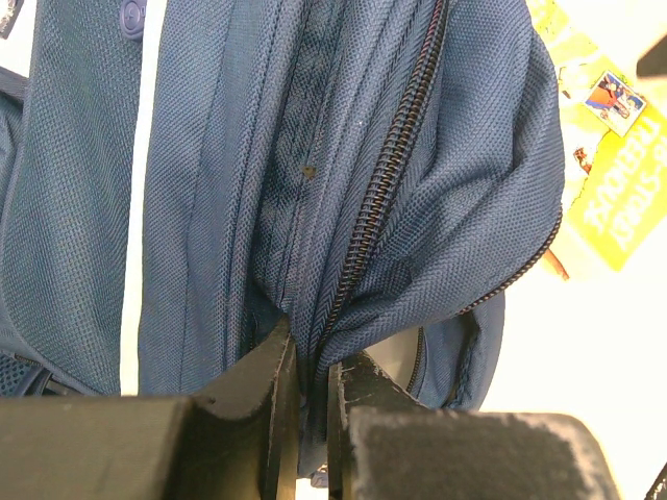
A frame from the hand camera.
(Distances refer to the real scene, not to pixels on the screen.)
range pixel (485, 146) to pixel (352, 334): 62 millimeters
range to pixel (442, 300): 103 millimeters
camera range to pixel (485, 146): 104 millimeters
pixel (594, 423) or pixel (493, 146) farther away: Pixel (594, 423)
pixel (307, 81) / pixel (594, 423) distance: 328 millimeters
